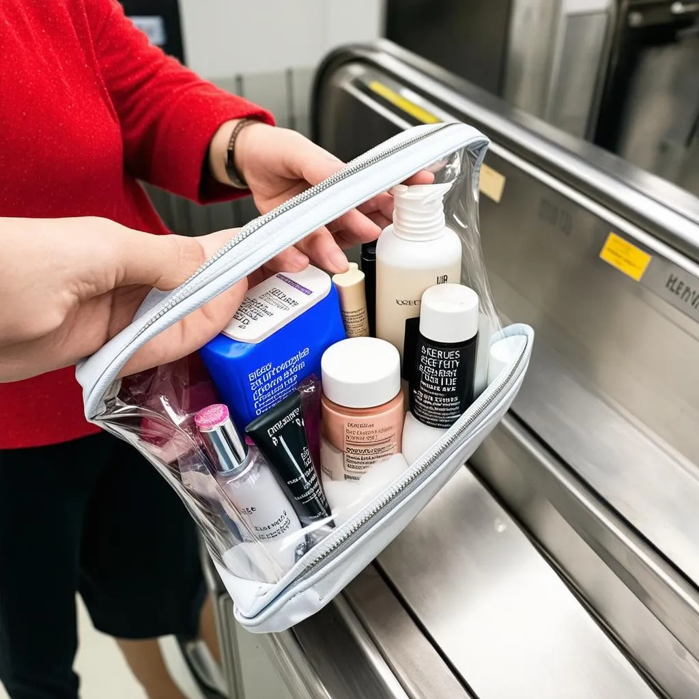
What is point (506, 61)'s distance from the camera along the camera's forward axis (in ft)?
3.52

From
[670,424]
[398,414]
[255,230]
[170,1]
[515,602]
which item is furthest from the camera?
[170,1]

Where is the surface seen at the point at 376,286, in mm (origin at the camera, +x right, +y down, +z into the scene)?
(17, -39, 395)

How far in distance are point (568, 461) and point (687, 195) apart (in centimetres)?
25

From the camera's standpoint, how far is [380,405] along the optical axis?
0.37m

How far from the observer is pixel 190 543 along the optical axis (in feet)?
2.51

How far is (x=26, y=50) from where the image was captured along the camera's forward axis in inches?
16.4

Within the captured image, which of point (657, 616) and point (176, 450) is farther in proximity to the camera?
point (657, 616)

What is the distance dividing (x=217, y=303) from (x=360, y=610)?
0.26 m

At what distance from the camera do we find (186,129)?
0.53m

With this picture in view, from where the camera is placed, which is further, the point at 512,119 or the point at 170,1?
the point at 170,1

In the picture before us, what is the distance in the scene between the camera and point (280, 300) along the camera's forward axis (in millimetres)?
357

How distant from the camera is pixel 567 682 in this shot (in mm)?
425

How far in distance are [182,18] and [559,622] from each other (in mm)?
1119

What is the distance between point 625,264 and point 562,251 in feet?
0.26

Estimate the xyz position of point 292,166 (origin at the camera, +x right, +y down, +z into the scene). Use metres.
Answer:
(-0.04, -0.14, 0.47)

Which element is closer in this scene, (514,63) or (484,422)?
(484,422)

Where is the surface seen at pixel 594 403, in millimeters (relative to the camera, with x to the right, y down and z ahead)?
(233, 52, 604)

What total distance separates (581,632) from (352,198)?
35 centimetres

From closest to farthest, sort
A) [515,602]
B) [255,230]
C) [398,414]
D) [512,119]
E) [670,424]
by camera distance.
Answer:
1. [255,230]
2. [398,414]
3. [515,602]
4. [670,424]
5. [512,119]

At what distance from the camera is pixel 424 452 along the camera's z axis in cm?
38

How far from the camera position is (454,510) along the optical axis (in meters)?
0.53

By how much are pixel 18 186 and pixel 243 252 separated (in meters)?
0.22
